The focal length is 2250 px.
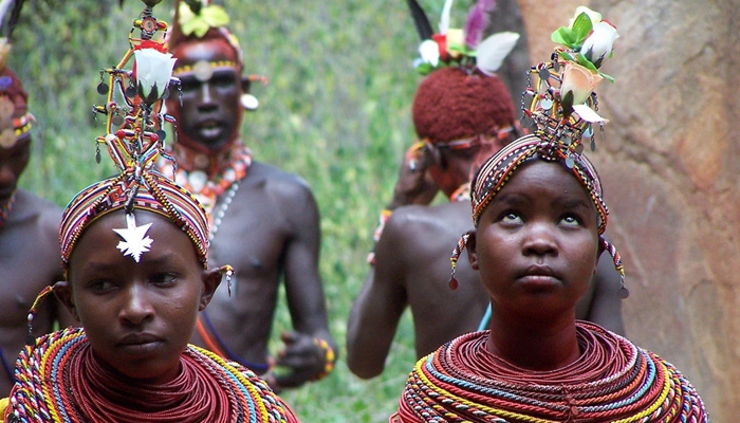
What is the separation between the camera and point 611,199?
1063 centimetres

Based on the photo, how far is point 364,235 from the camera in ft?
55.2

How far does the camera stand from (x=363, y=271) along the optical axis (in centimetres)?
1731

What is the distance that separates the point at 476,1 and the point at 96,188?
403 cm

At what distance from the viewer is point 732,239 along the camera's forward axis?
9.98m

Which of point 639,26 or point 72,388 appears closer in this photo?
point 72,388

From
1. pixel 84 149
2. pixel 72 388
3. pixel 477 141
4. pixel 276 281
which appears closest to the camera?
pixel 72 388

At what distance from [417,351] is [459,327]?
1.75ft

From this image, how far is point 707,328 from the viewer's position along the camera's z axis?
10.3m

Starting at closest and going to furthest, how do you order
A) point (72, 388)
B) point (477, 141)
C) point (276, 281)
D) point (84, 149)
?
point (72, 388) → point (477, 141) → point (276, 281) → point (84, 149)

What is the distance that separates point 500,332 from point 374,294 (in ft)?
8.15

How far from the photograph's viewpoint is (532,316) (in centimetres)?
598

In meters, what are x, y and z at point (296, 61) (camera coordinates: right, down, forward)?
(-0.59, -1.21, 18.19)

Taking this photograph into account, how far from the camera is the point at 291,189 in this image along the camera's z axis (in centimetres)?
1037

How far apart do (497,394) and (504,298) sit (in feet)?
0.91

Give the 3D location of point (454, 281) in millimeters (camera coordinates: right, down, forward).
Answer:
(239, 200, 6402)

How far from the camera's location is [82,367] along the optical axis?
587 centimetres

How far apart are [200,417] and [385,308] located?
287 centimetres

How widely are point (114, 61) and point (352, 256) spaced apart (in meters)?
2.42

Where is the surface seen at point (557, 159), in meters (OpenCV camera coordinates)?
(0.50, -0.14, 5.96)

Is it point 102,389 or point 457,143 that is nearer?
point 102,389

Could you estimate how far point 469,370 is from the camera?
604 centimetres

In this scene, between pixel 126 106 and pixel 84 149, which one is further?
pixel 84 149
